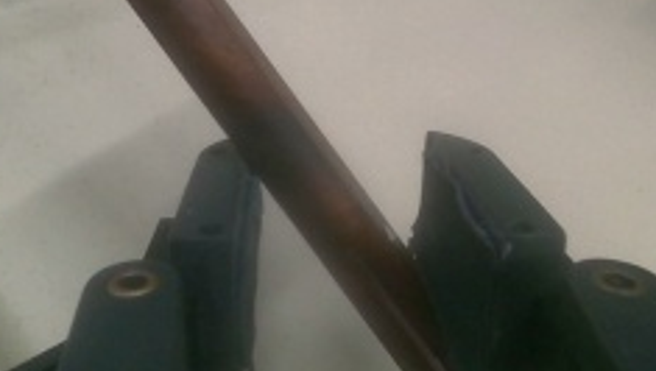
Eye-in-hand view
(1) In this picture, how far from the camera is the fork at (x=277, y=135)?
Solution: approximately 8.1 cm
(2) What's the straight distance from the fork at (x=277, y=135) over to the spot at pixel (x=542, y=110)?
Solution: approximately 13.1 cm
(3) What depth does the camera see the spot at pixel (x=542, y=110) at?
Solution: approximately 19.0 cm
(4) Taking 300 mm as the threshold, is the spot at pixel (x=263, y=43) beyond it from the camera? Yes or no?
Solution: no
